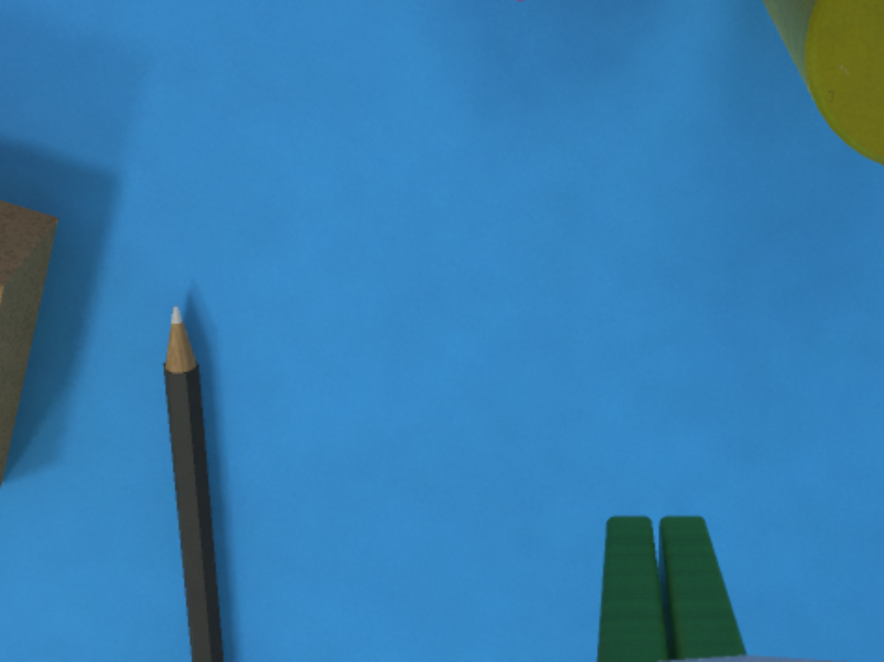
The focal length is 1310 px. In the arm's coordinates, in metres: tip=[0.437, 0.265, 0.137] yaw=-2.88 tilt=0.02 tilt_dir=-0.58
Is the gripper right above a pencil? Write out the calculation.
Pencil: at (192, 493)
Going straight down, the gripper lands at: (606, 104)
Offset right in the image ≈ -0.092 m
Offset up in the image ≈ -0.087 m
Image right, in the arm's axes = (cos(yaw), sin(yaw)) = (cos(-2.88), sin(-2.88)) = (-0.966, -0.259)
Image up, in the arm's axes = (-sin(yaw), cos(yaw)) = (0.259, -0.966)
Move = offset right × image right + offset up × image up = -0.092 × (-0.966, -0.259) + (-0.087) × (0.259, -0.966) = (0.066, 0.108) m
Target = tip + move = (0.437, 0.265) + (0.066, 0.108) = (0.503, 0.373) m
Length of the move = √(0.066² + 0.108²) = 0.127 m
Lined up (within 0.02 m)? 0.127 ≥ 0.02, so no
